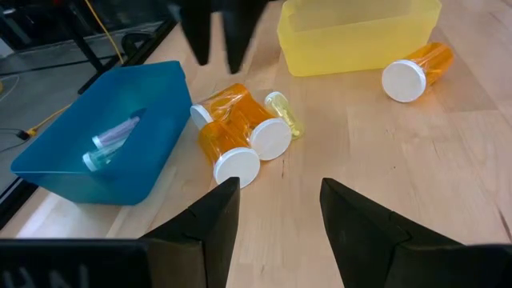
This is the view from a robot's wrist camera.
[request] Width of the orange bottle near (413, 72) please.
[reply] 40 millimetres or so.
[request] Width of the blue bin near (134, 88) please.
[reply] 194 millimetres or so.
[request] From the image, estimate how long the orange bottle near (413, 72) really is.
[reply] I make the orange bottle near (413, 72) about 79 millimetres.
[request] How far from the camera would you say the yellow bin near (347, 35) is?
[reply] Close to 305 millimetres.
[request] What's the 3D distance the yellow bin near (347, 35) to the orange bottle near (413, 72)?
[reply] The distance is about 88 millimetres.
